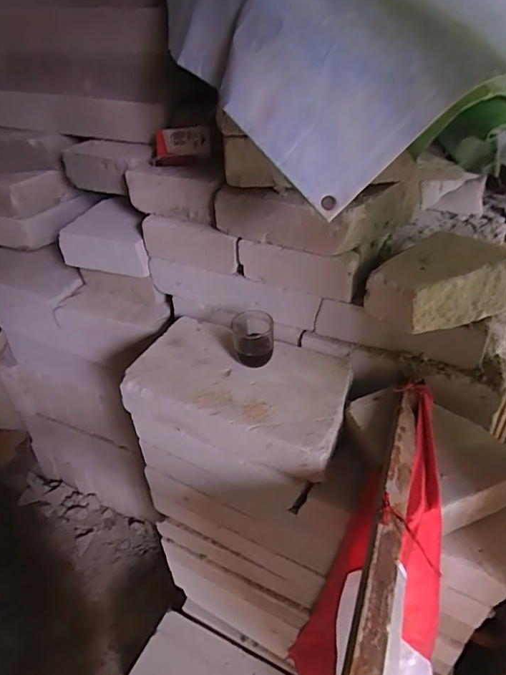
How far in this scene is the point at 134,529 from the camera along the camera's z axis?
59.75 inches

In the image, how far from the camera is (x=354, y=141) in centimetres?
46.6

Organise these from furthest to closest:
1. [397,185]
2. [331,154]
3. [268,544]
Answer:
[268,544] > [397,185] > [331,154]

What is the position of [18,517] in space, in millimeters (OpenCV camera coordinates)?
(-787, 604, 1551)

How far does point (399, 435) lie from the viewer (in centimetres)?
58.6

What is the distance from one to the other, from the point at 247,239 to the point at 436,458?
415mm

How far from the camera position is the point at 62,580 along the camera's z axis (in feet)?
4.581

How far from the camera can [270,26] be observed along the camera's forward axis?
487mm

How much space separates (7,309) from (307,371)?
747 mm

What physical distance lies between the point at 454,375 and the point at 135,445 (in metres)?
0.912

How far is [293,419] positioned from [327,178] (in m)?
0.336

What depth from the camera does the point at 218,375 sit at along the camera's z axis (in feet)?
2.398

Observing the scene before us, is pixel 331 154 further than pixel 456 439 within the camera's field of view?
No

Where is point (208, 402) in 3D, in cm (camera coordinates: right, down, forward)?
(-6.6, 9.8, 69.1)

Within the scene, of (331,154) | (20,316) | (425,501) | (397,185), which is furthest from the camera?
(20,316)

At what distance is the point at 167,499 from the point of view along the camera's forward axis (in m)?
0.891

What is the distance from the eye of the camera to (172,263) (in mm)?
843

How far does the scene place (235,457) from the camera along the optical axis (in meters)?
0.702

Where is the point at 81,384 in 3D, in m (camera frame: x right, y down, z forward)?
(-0.462, 0.128, 1.246)

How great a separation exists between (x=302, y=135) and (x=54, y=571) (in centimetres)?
147.0

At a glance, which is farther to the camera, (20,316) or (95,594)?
(95,594)

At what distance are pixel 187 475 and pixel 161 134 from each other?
602 millimetres
